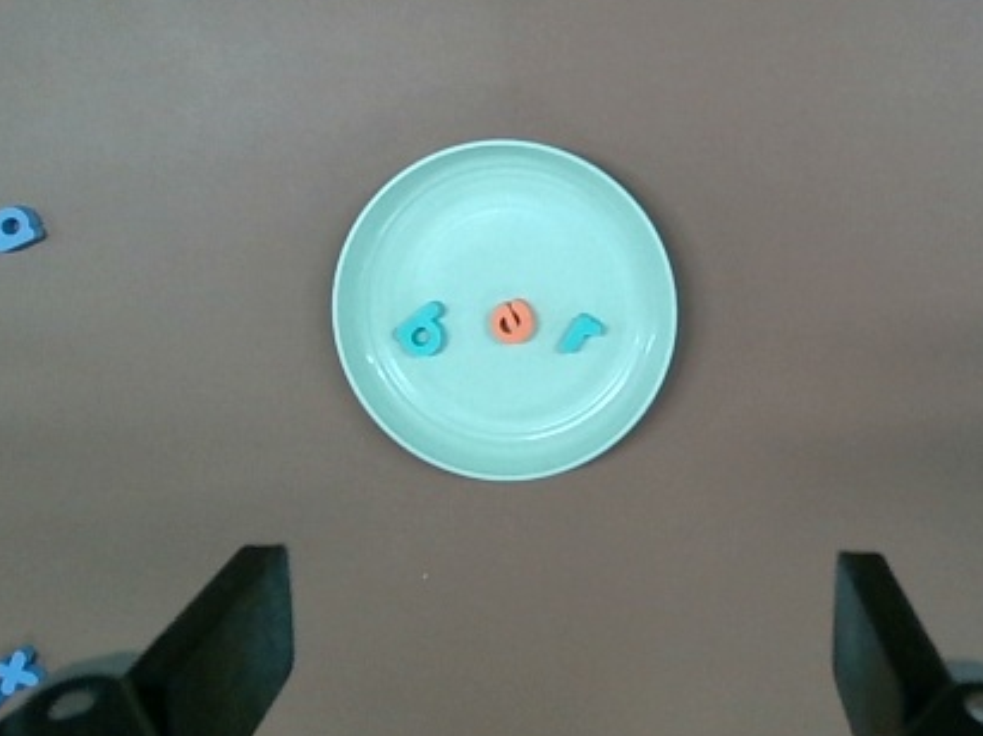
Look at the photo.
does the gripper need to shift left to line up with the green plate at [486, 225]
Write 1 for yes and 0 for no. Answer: 1
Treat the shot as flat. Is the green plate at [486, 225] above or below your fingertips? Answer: In the shot, the green plate at [486, 225] is above the fingertips.
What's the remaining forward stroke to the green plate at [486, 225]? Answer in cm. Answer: That'd be 39.2 centimeters.
